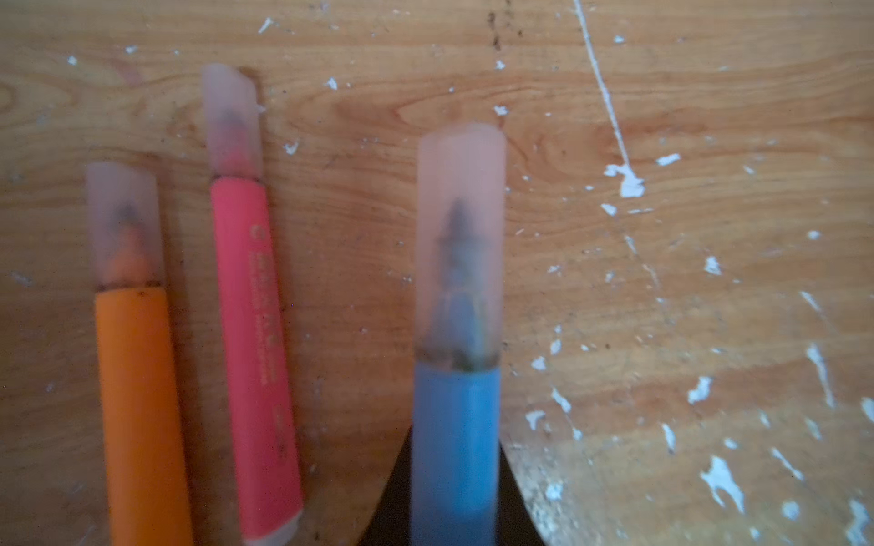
In this picture, how far from the camera is the translucent pen cap seen at [123, 188]? Report lengths in millimetres. Roughly is fine. Answer in a sentence. -> Measured from the camera, the translucent pen cap seen at [123, 188] is 93 mm away.
Give me the longest visible dimension of the translucent pen cap seen at [123, 188]. Report lengths in millimetres. Roughly is fine. Answer in a sentence. -> End to end, the translucent pen cap seen at [123, 188] spans about 36 mm.
What is the distance between the camera and the orange pen? Report lengths in millimetres. Roughly is fine. Answer in a sentence. -> The distance between the lens and the orange pen is 81 mm.
